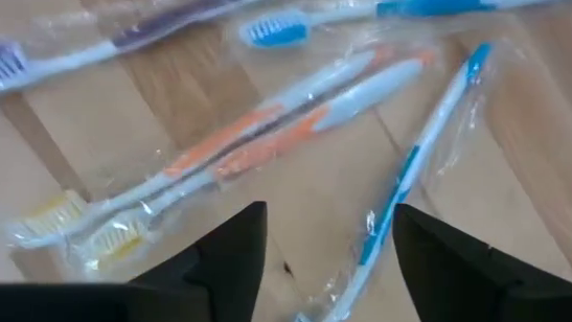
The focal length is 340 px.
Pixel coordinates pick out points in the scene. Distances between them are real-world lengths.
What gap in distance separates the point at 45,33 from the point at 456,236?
0.599ft

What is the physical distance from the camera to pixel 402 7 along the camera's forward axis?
0.160m

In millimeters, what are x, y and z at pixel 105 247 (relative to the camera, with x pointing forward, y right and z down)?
(156, -81, 39)

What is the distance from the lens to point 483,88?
0.162m

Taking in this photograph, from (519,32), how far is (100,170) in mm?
210

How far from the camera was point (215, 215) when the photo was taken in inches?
6.19

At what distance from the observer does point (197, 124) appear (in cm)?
15.7

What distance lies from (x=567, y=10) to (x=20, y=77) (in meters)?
0.262

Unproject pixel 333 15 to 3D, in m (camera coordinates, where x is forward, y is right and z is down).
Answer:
(0.159, 0.022, -0.069)

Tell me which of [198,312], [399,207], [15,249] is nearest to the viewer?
[198,312]

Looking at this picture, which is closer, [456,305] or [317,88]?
[456,305]

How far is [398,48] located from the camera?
160 millimetres

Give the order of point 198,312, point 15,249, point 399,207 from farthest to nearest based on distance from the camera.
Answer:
point 15,249 > point 399,207 > point 198,312

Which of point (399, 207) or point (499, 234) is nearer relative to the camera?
point (399, 207)

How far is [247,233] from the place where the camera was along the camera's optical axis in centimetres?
8.1

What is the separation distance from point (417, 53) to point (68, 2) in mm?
163

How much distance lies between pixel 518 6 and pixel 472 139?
7.1cm

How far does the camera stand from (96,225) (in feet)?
0.510

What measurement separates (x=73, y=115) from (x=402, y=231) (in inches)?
5.79

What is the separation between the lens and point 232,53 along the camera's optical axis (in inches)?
6.19

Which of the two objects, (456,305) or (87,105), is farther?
(87,105)

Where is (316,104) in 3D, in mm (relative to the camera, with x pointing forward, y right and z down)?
(158, 14, -27)

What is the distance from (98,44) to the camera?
0.155 m
